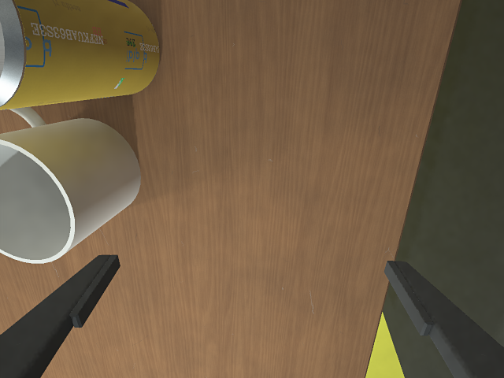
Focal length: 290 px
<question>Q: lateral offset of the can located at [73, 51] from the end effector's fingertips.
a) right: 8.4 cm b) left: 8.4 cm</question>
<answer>b</answer>
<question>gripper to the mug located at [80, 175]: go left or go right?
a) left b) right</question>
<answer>a</answer>
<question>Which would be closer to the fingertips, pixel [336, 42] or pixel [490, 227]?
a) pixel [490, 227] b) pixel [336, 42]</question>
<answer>b</answer>
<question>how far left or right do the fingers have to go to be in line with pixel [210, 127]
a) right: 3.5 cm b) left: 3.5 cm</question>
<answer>b</answer>
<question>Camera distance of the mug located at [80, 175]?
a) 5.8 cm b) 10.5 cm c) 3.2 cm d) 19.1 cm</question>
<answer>d</answer>
